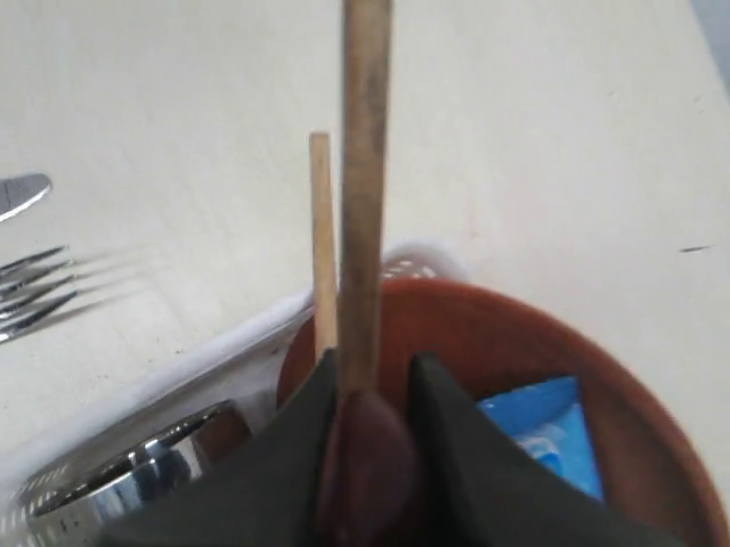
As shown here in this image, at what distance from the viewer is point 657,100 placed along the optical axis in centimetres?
31.8

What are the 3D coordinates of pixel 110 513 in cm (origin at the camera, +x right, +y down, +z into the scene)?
(-6.9, 7.1, 15.4)

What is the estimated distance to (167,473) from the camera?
16.3 cm

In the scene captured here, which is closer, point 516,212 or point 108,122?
point 108,122

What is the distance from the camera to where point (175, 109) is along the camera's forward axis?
235 mm

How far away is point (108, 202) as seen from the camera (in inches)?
8.74

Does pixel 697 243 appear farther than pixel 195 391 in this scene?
Yes

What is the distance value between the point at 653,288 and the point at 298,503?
283 millimetres

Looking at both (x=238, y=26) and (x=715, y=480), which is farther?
(x=715, y=480)

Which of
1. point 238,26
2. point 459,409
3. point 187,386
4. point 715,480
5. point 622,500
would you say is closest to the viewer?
point 459,409

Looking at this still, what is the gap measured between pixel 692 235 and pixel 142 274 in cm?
28.2

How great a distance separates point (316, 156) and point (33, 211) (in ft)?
0.368

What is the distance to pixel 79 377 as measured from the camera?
0.209 m

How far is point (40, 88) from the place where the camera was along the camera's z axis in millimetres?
220

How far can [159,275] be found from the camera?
0.223 metres

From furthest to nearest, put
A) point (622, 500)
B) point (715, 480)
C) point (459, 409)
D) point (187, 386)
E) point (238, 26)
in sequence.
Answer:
point (715, 480), point (238, 26), point (187, 386), point (622, 500), point (459, 409)

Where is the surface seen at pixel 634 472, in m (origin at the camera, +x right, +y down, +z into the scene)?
(0.067, 0.055, 0.141)

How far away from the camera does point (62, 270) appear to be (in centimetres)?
21.3

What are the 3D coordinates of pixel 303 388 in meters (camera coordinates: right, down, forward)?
(-0.010, 0.024, 0.097)

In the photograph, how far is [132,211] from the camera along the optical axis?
0.224 meters

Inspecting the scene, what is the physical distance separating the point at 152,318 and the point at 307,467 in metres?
0.167

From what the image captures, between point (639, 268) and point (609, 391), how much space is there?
0.180 m

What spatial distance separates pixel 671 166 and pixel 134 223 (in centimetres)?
27.8
